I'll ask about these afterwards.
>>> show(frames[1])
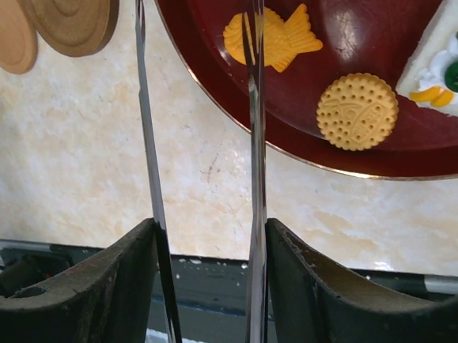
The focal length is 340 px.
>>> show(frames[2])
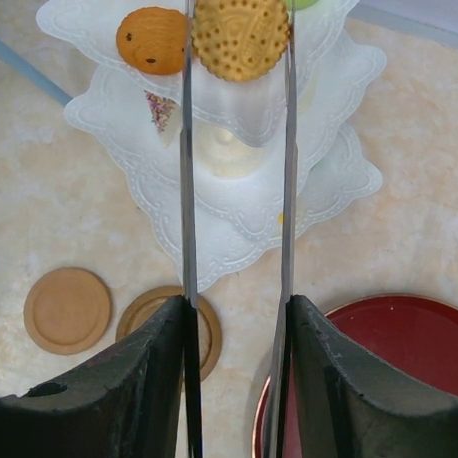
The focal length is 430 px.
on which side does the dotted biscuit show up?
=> left
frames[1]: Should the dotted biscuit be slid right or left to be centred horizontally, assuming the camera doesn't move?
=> left
